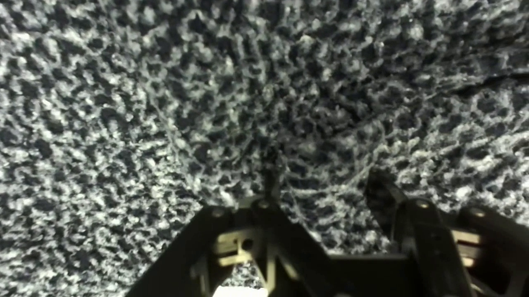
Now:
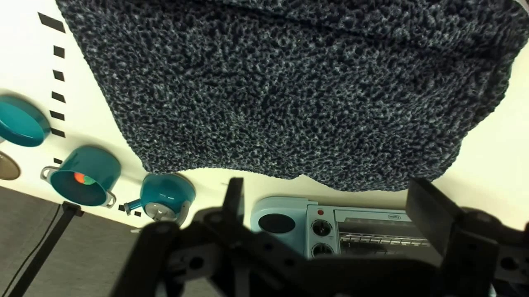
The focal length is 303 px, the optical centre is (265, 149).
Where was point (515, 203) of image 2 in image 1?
out of view
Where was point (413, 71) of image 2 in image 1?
out of view
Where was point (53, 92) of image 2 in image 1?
out of view
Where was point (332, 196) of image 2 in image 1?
out of view
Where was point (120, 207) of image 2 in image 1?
out of view
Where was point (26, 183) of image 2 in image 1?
out of view
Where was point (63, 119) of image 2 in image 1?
out of view
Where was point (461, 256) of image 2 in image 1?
on the gripper
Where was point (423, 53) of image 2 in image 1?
out of view
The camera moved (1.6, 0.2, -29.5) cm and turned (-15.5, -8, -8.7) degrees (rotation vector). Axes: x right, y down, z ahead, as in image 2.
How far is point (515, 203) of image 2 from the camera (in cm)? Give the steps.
Match in image 1: out of view, so can't triangulate
Depth ≈ 64.6 cm
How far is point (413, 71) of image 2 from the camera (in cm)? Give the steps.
Match in image 1: out of view, so can't triangulate
Depth ≈ 37.9 cm
